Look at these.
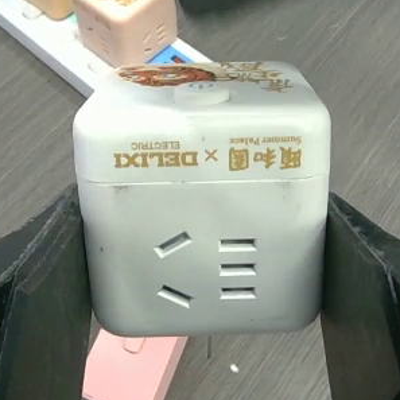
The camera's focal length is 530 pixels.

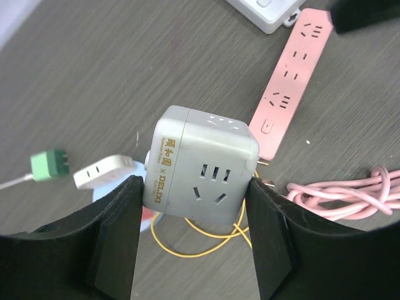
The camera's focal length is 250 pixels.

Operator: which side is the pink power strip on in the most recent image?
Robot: right
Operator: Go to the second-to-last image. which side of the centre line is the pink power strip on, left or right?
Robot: left
